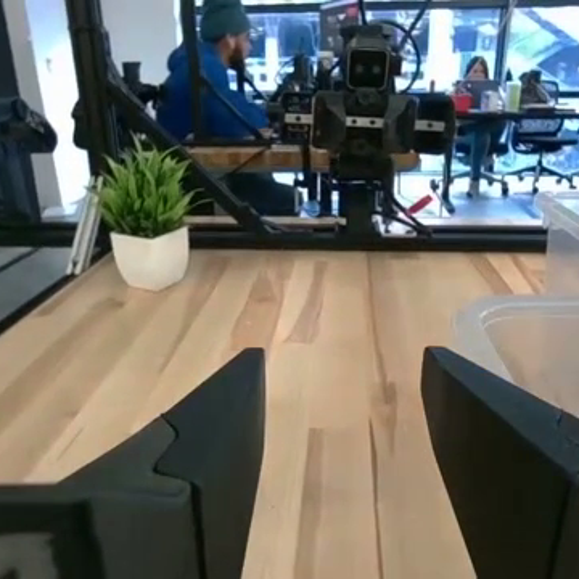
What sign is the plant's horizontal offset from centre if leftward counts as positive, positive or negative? Positive.
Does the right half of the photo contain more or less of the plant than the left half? Less.
